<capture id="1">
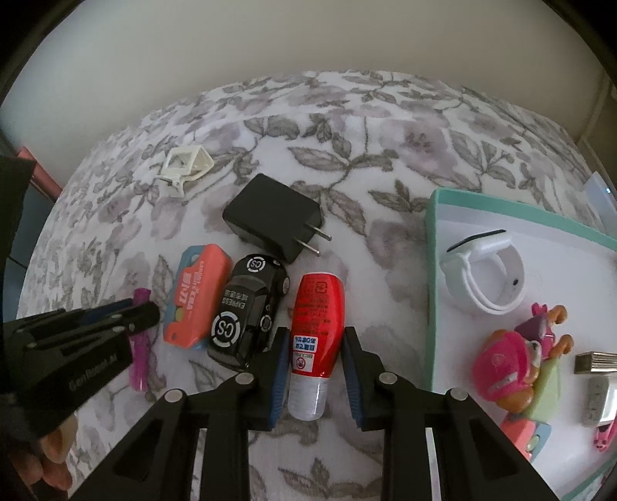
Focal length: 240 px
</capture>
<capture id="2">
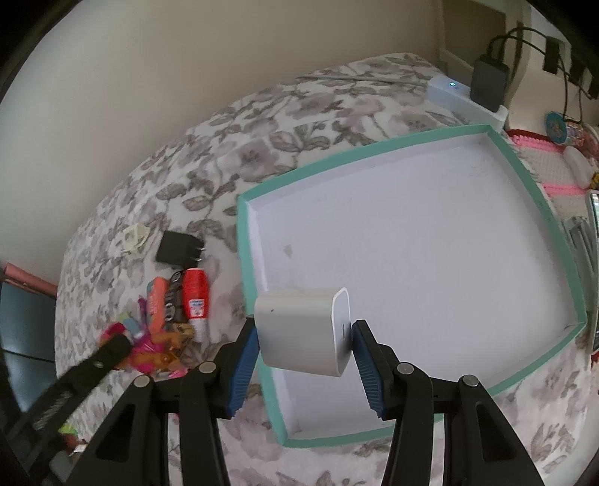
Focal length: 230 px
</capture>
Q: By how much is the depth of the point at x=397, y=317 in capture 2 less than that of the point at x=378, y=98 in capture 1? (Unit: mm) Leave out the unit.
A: 52
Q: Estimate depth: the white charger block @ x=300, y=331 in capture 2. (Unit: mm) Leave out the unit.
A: 97
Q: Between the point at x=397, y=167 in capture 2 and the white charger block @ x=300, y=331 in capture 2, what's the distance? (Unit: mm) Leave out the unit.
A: 189
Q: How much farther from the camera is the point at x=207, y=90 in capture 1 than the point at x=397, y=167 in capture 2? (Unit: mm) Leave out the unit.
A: 124
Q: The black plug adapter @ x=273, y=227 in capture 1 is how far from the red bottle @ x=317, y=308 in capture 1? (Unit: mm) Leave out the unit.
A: 54
